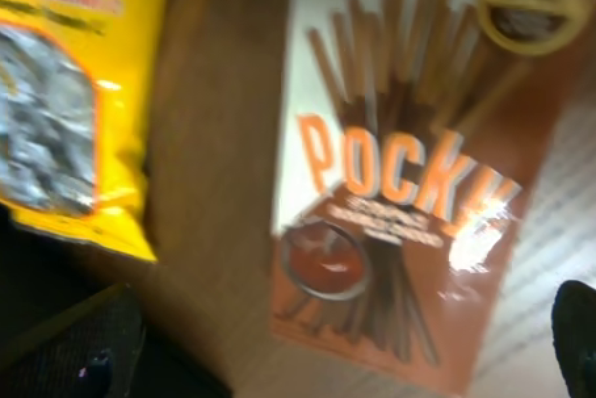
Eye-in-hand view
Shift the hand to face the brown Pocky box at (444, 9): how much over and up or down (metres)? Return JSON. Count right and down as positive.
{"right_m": 0.026, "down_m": -0.061}
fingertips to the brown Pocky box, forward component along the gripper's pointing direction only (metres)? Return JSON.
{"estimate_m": 0.042}
